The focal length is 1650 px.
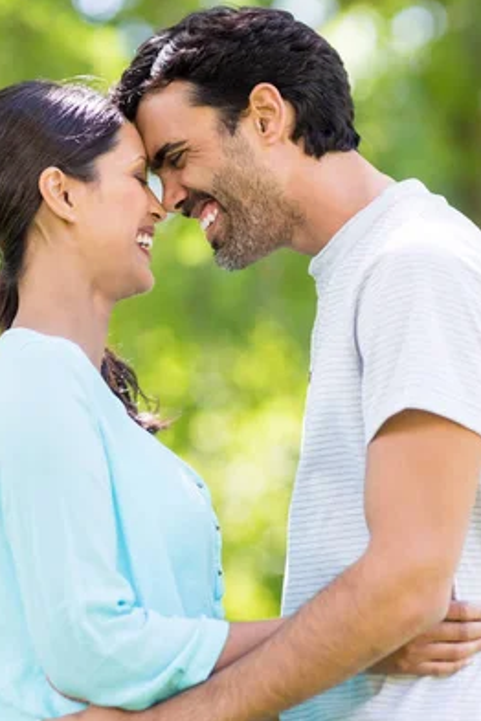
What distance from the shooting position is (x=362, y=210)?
9.20 ft

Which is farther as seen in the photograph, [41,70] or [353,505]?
[41,70]

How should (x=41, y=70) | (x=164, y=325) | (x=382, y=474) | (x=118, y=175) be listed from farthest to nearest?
(x=164, y=325), (x=41, y=70), (x=118, y=175), (x=382, y=474)

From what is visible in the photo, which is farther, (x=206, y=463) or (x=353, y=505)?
(x=206, y=463)

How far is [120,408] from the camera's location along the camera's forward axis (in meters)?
2.62

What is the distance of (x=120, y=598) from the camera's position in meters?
2.39

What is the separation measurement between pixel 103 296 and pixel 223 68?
468 mm

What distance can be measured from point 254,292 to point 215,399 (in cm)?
98

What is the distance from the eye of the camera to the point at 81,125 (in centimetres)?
283

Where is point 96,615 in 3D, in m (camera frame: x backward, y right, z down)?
(-2.37, -0.21, 0.37)

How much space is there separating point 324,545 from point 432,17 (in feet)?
28.6

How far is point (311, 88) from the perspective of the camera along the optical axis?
9.73 feet

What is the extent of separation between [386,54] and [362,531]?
301 inches

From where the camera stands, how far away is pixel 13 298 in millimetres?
2868

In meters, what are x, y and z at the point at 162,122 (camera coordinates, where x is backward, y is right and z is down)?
(-2.99, -0.14, -0.43)

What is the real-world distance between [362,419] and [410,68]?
7.73 meters

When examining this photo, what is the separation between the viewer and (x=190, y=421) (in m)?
10.3

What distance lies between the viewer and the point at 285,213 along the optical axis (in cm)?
296

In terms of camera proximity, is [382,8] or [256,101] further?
[382,8]

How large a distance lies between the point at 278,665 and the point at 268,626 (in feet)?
0.39

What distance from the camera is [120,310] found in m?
9.68

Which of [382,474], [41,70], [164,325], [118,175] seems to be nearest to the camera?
[382,474]

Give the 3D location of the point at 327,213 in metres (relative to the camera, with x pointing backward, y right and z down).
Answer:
(-2.92, 0.15, -0.26)
